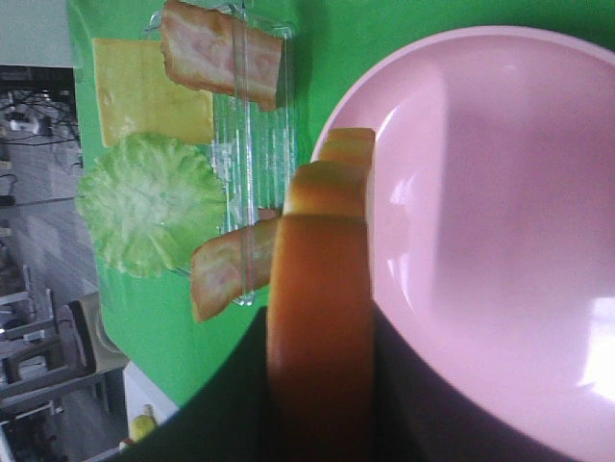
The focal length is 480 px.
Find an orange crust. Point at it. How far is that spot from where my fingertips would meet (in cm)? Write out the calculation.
Where the fingertips would meet: at (308, 339), depth ≈ 12.0 cm
Orange crust: at (321, 308), depth ≈ 8.1 cm
Forward = object depth − fingertip depth = 8.1 − 12.0 = -3.9 cm
Right of the fingertips ≈ 0.2 cm
Down from the fingertips ≈ -1.5 cm
Straight-line distance = √(forward² + right² + down²) = √((-3.9)² + 0.2² + (-1.5)²) = 4.2 cm
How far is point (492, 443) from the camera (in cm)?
6.3
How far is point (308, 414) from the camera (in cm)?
7.8
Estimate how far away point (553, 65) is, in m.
0.19
